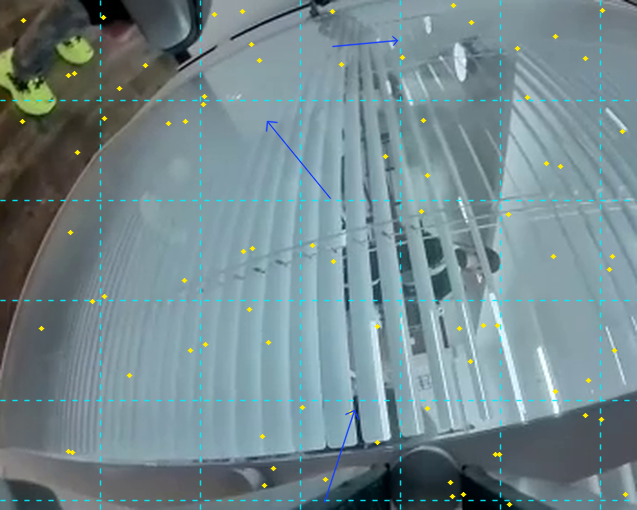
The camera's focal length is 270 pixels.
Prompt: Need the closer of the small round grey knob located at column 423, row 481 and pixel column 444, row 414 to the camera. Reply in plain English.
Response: Looking at the small round grey knob located at column 423, row 481 and pixel column 444, row 414, the camera sits closer to the small round grey knob located at column 423, row 481.

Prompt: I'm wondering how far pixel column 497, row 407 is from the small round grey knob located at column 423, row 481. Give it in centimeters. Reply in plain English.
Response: From the small round grey knob located at column 423, row 481 to pixel column 497, row 407 it is 6.3 cm.

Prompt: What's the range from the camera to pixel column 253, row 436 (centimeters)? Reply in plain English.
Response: From the viewpoint of this photo, pixel column 253, row 436 is 15.7 cm away.

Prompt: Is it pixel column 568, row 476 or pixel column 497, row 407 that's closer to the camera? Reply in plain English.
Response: The nearer to the camera, of pixel column 568, row 476 and pixel column 497, row 407, is pixel column 568, row 476.

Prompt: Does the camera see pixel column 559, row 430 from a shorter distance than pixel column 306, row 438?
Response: yes

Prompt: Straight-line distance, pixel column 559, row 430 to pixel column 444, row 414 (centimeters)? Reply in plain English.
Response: As the crow flies, pixel column 559, row 430 to pixel column 444, row 414 is 6.2 cm.

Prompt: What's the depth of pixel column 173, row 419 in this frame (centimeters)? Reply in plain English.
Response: Relative to the camera, pixel column 173, row 419 sits at a depth of 19.5 cm.

